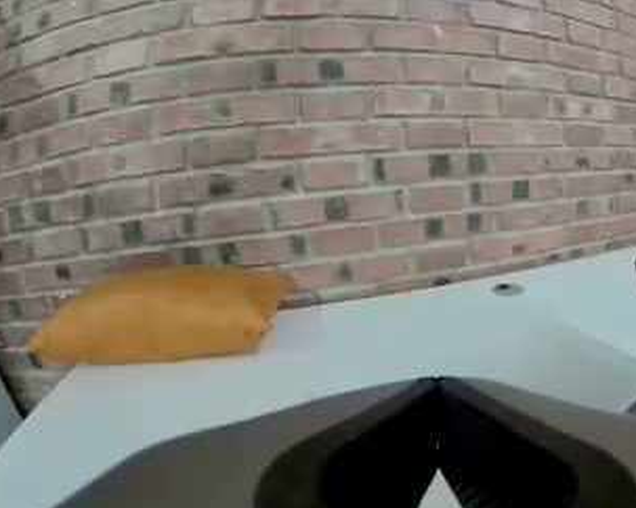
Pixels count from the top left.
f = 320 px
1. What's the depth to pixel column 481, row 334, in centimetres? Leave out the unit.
40.1
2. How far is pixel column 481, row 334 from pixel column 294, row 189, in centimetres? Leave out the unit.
37.7
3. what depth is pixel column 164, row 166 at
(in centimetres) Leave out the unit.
54.2
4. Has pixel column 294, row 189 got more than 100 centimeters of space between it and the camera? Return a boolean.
False
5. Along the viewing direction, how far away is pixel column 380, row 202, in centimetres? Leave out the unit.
55.0
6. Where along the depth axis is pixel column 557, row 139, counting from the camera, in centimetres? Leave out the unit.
50.3
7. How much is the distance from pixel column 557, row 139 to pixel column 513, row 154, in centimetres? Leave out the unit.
12.2
